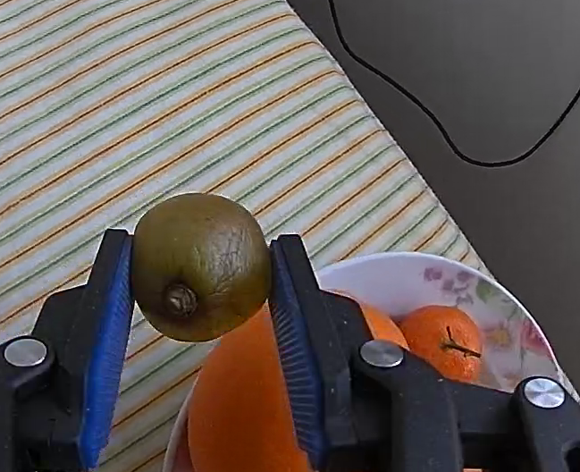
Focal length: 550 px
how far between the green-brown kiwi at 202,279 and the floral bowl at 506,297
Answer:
Between the green-brown kiwi at 202,279 and the floral bowl at 506,297, the distance is 0.163 meters.
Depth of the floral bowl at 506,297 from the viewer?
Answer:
From the lens, the floral bowl at 506,297 is about 0.228 meters away.
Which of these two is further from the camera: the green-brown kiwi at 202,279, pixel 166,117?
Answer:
Seen from the camera, of the green-brown kiwi at 202,279 and pixel 166,117 the further one is pixel 166,117.
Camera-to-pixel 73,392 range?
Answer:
The estimated depth of pixel 73,392 from the camera is 0.077 meters.
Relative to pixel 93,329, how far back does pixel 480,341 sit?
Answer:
From the camera, pixel 480,341 is more distant than pixel 93,329 by 0.122 meters.
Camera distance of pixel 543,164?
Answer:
The photo places pixel 543,164 at a depth of 0.420 meters.
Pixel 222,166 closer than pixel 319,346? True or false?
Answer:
False
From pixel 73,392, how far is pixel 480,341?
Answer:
The Euclidean distance from pixel 73,392 to pixel 480,341 measures 0.172 meters.
